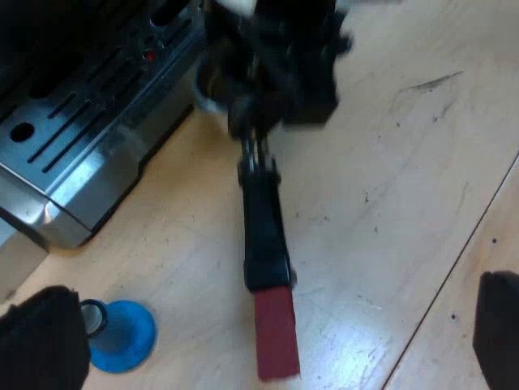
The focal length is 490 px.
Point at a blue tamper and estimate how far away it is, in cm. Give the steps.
Position in the image: (122, 331)
Opposite edges: (115, 301), (128, 369)
Size in the image = √((128 − 115)² + (369 − 301)²) = 69 px
Physical size ≈ 4.8 cm
Depth = focal length × physical size / size in the image = 490 × 4.8 / 69 = 34.1 cm
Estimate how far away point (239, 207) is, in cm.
40.1
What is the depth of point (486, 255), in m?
0.374
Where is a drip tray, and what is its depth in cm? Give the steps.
Position in the image: (89, 111)
Opposite edges: (25, 57), (152, 151)
Size in the image = √((152 − 25)² + (151 − 57)²) = 158 px
Physical size ≈ 12.7 cm
Depth = focal length × physical size / size in the image = 490 × 12.7 / 158 = 39.4 cm
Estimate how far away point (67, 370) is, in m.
0.110
